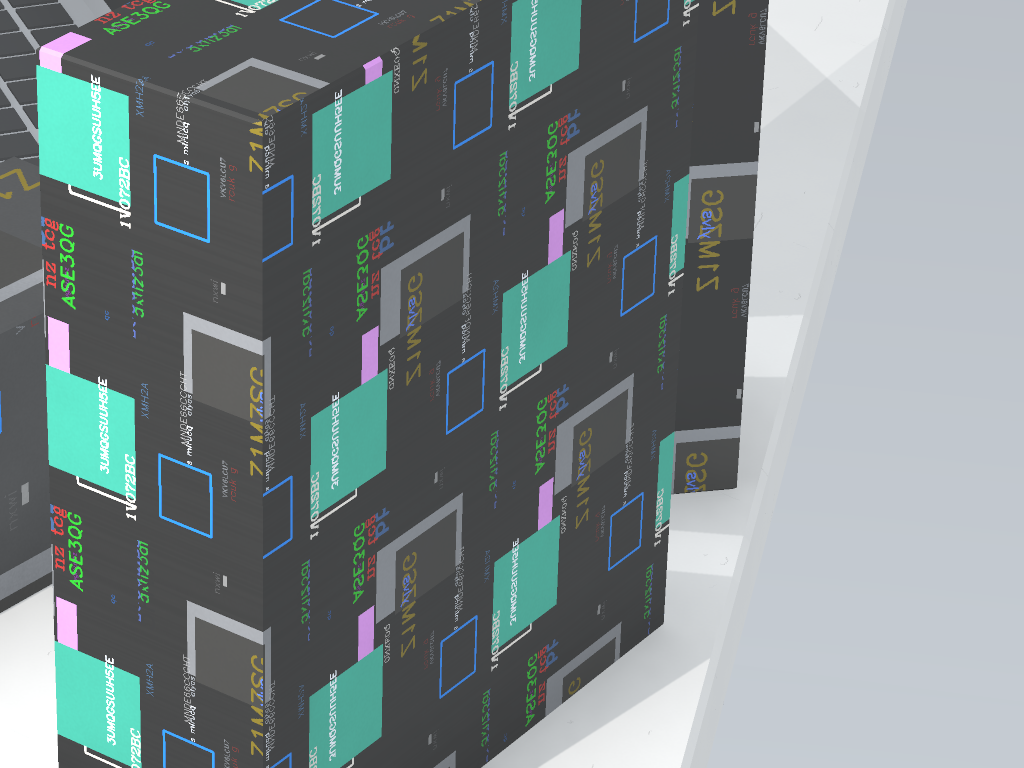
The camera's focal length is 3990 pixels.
1. Is the spot at <453, 608> less than 40 cm away from where the picture was taken? Yes or no?
No
2. At what distance from the camera does the spot at <428, 95> appear?
About 88 cm from the camera.
3. Give the depth of the spot at <31, 252> relative to the camera.
I'd estimate 106 cm.
4. Tell me how far into the scene the spot at <589, 55> sits, measured from the camera.
Close to 94 cm.
5. Quick check: how far is the spot at <31, 252> from the spot at <650, 653>?
Close to 20 cm.
6. How far is the spot at <650, 653> from where the picture was taken?
That's 105 cm.
7. what depth is the spot at <27, 345> at
103 cm.
